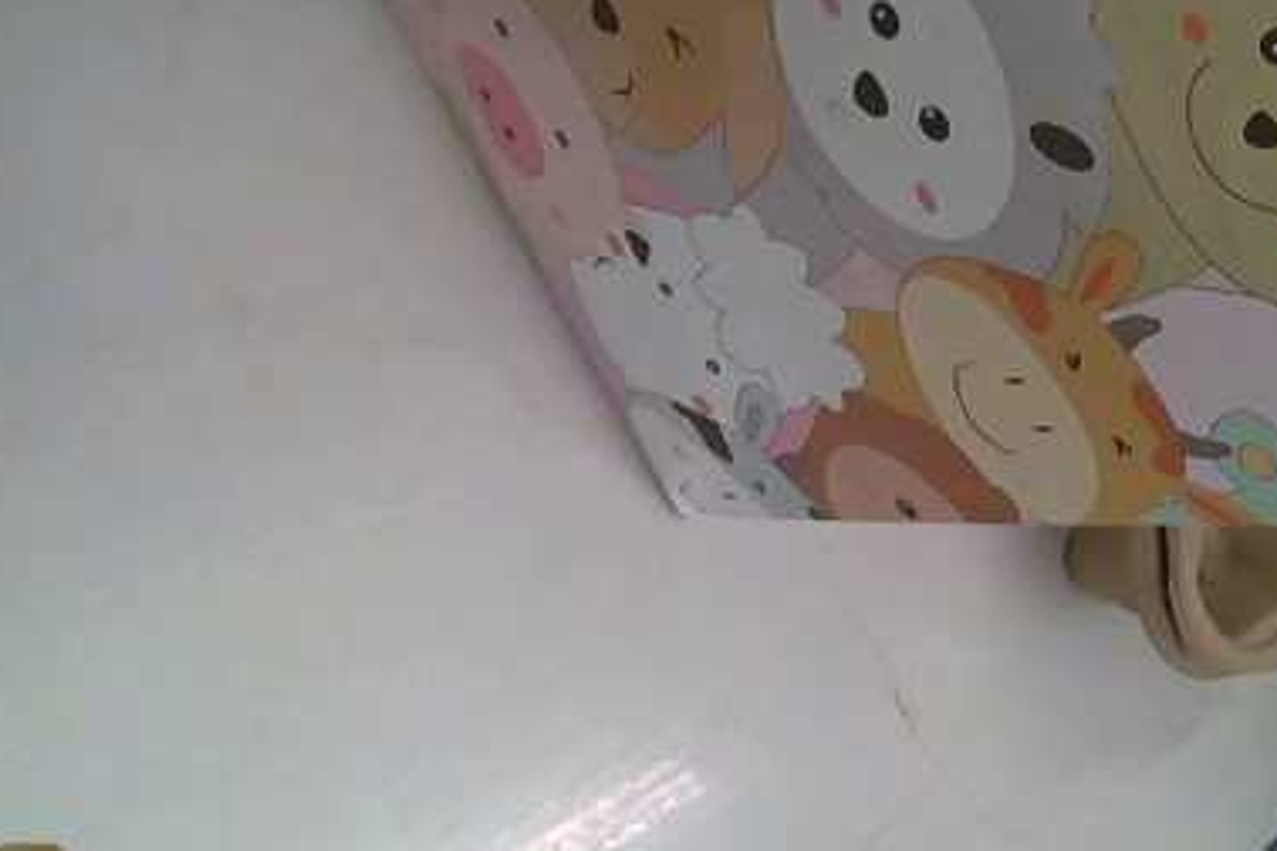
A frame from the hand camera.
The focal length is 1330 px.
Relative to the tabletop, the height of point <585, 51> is 2.7 in.
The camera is 11.0 in above the tabletop.
